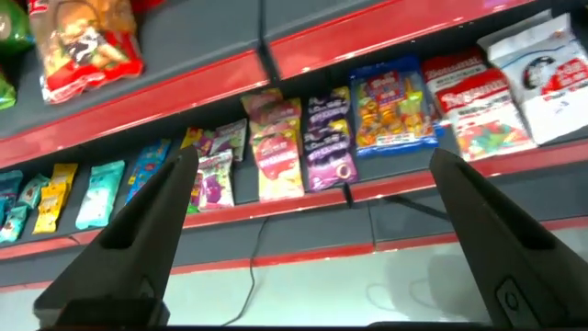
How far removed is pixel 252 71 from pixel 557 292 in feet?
1.04

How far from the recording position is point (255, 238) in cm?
109.6

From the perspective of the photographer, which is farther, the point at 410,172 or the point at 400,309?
the point at 400,309

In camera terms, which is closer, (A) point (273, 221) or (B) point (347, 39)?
(B) point (347, 39)

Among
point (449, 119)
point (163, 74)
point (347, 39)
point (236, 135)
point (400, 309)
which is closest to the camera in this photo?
point (347, 39)

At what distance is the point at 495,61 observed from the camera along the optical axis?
0.59m

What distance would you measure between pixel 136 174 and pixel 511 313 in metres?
0.92

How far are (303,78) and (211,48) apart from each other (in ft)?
1.46

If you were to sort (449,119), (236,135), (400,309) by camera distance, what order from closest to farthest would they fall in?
(449,119) → (236,135) → (400,309)

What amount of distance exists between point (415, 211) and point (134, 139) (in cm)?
92.3

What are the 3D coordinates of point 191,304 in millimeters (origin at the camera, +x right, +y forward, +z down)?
(-404, 1193, 529)

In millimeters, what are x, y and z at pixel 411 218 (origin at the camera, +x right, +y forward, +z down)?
(374, 955, 149)

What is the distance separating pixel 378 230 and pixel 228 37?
2.643 feet

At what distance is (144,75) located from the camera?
0.37m

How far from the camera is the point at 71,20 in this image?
35.4cm

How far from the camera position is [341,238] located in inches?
39.22

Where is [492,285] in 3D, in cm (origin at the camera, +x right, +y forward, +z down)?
(5.9, 8.9, 3.4)

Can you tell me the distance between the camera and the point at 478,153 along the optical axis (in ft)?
1.88

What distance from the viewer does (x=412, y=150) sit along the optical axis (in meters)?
0.62

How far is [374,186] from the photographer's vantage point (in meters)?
0.64

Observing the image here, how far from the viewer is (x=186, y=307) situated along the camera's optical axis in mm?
1196

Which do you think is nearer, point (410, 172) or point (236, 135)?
point (410, 172)

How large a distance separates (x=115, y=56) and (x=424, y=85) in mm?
589
